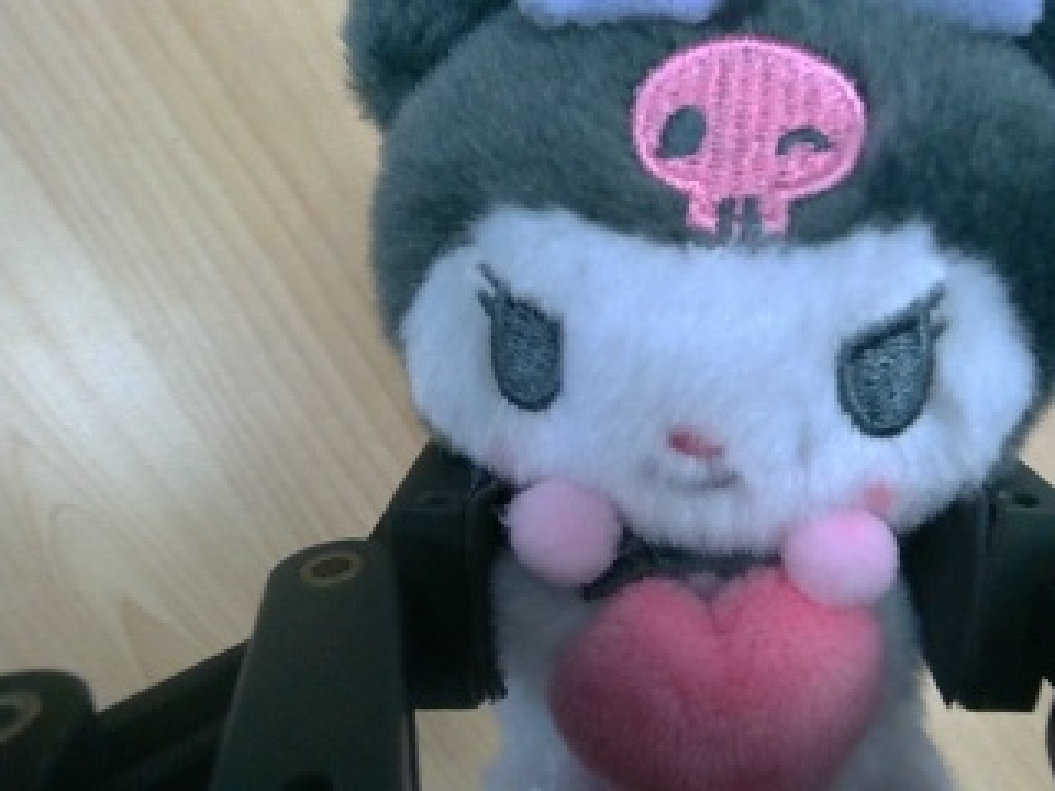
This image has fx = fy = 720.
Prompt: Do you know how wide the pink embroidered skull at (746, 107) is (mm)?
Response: About 16 mm

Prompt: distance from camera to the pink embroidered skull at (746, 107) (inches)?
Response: About 2.4 in

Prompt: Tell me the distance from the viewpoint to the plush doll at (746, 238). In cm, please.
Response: About 6.4 cm

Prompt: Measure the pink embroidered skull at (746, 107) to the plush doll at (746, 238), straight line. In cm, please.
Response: About 1.1 cm

